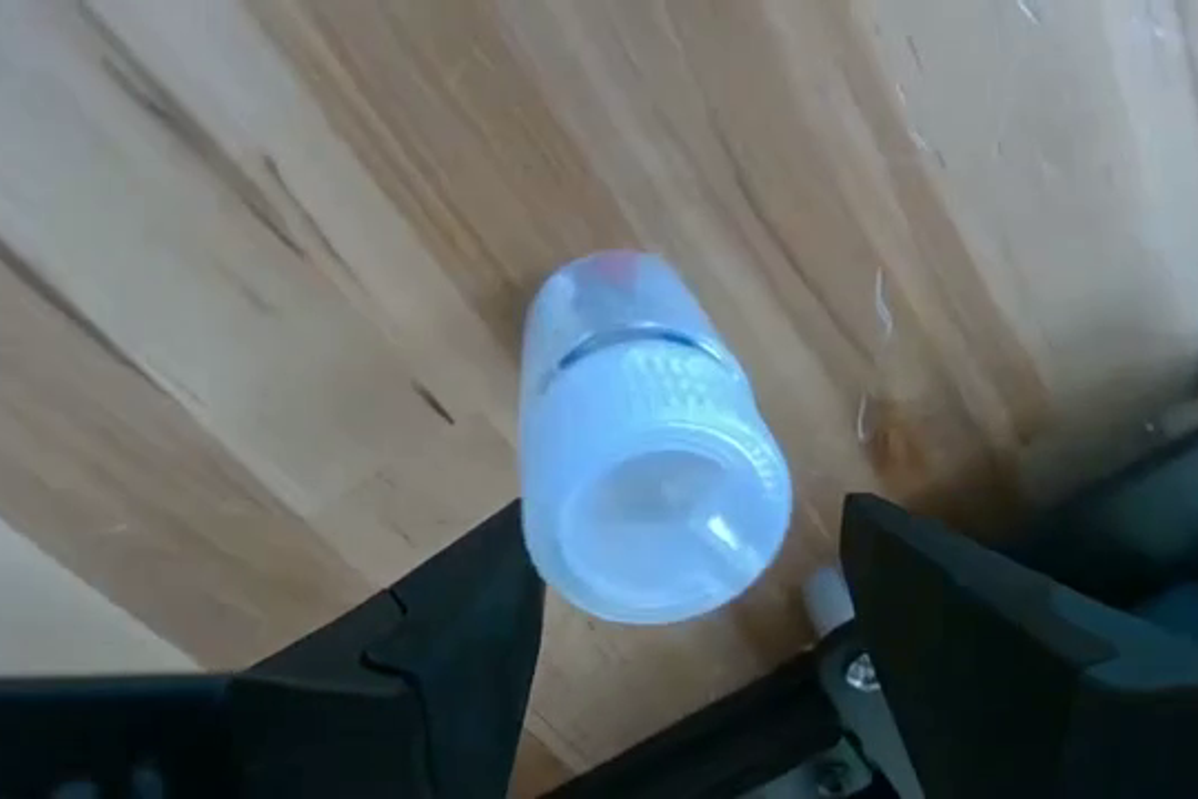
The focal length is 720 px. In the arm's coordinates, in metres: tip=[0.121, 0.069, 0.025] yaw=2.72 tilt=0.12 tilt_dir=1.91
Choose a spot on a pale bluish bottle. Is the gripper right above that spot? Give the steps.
Pale bluish bottle: pixel (642, 440)
Spot straight below the gripper: (675, 406)
Gap right in the image: about -0.013 m
Gap up in the image: about 0.026 m (as if seen from straight overhead; perspective puts the point's pixel below the landing spot)
Image right, in the arm's axes = (cos(yaw), sin(yaw)) = (cos(2.72), sin(2.72)) = (-0.912, 0.409)
Image up, in the arm's axes = (-sin(yaw), cos(yaw)) = (-0.409, -0.912)
Move = gap right * image right + gap up * image up = -0.013 * (-0.912, 0.409) + 0.026 * (-0.409, -0.912) = (0.001, -0.029) m
New position = tip + move = (0.121, 0.069) + (0.001, -0.029) = (0.122, 0.040) m
Length of the move = sqrt(0.001^2 + (-0.029)^2) = 0.029 m
Lined up (within 0.02 m)? 0.029 >= 0.02, so no
